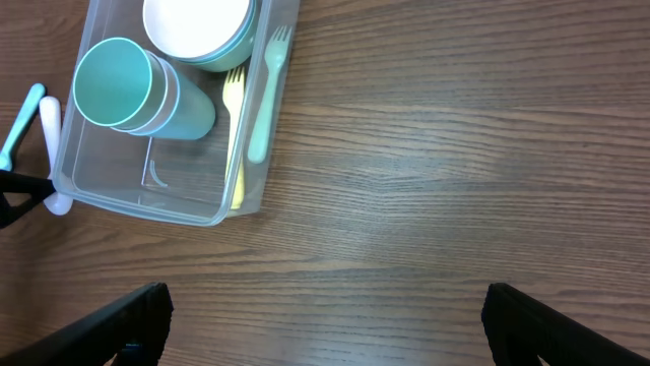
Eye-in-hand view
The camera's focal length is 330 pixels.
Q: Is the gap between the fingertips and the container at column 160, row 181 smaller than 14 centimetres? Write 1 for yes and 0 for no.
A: 0
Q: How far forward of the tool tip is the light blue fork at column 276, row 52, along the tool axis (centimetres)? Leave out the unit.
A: 26.5
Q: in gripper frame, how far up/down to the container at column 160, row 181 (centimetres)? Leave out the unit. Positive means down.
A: 9.3
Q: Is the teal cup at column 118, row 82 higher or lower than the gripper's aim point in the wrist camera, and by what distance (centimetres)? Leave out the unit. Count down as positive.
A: -2.8
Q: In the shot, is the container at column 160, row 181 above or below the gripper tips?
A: above
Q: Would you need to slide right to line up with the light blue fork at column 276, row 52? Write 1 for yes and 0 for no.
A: 0
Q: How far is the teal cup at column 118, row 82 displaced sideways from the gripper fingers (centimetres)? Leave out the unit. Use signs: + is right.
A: -19.2
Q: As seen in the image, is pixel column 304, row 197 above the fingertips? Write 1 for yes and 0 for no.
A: 1
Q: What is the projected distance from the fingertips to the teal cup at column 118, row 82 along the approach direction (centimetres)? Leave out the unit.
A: 24.3
